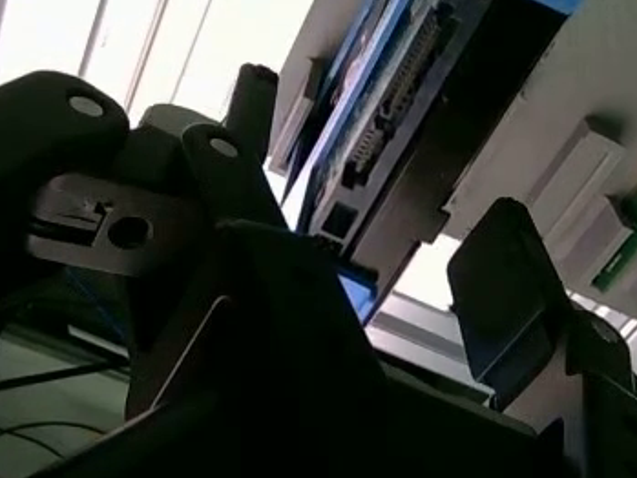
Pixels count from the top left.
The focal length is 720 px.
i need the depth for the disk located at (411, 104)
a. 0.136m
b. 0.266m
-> a
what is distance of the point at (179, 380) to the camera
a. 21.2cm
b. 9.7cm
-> b
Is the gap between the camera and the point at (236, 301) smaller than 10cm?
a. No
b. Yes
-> b
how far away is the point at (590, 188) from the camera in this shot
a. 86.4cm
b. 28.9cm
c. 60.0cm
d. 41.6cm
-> b
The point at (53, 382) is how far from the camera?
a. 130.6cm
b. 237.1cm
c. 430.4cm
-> a
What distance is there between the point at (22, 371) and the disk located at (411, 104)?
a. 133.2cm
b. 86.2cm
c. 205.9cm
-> a
